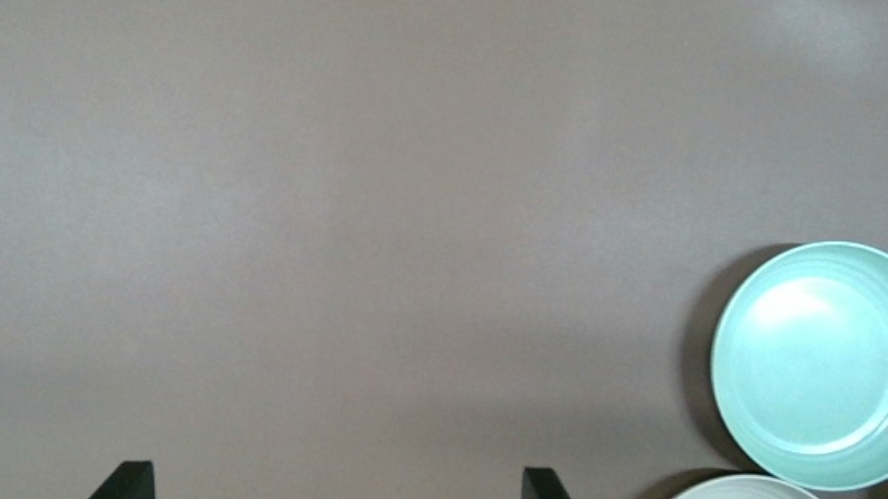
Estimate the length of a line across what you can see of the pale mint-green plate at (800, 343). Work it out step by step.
Physical size ≈ 18.8 cm
Opposite edges: (799, 247), (799, 483)
Apparent size = 483 - 247 = 236 px
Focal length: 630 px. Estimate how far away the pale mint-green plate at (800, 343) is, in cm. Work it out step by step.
Depth = focal length · physical size / apparent size = 630 · 18.8 / 236 = 50.2 cm
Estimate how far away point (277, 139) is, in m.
0.496
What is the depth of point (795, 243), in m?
0.514
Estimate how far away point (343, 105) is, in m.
0.498
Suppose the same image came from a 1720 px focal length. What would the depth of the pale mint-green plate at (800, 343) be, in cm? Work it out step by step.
Depth = focal length · physical size / apparent size = 1720 · 18.8 / 236 = 137.0 cm
